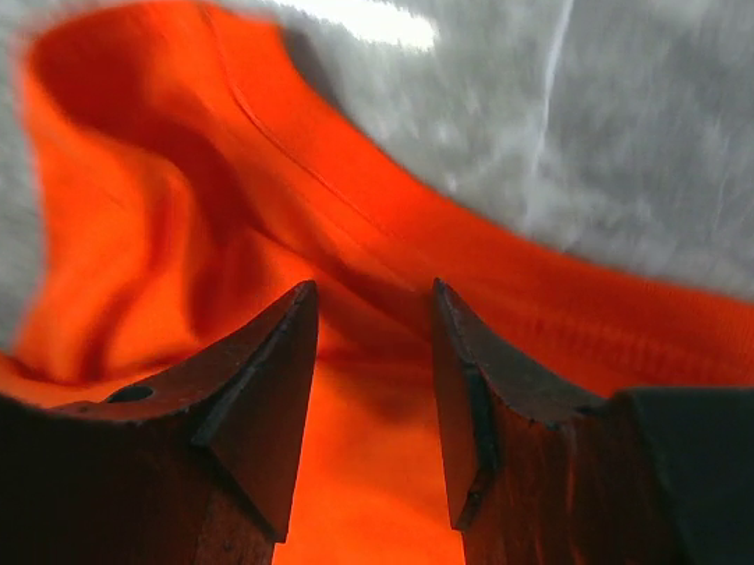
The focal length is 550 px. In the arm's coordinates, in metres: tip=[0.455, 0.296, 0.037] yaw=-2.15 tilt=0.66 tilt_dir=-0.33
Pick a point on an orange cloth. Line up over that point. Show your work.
Orange cloth: at (205, 187)
Going straight down, the gripper lands at: (379, 285)
Offset right in the picture ≈ -0.047 m
Offset up in the picture ≈ 0.029 m
Picture right, in the arm's axes = (cos(yaw), sin(yaw)) = (cos(-2.15), sin(-2.15)) = (-0.547, -0.837)
Picture up, in the arm's axes = (-sin(yaw), cos(yaw)) = (0.837, -0.547)
Move = offset right · picture right + offset up · picture up = -0.047 · (-0.547, -0.837) + 0.029 · (0.837, -0.547) = (0.050, 0.023) m
Goal = tip + move = (0.455, 0.296) + (0.050, 0.023) = (0.505, 0.319) m
Length of the move = √(0.050² + 0.023²) = 0.055 m
Lined up to begin with (within 0.02 m)? 0.055 ≥ 0.02, so no
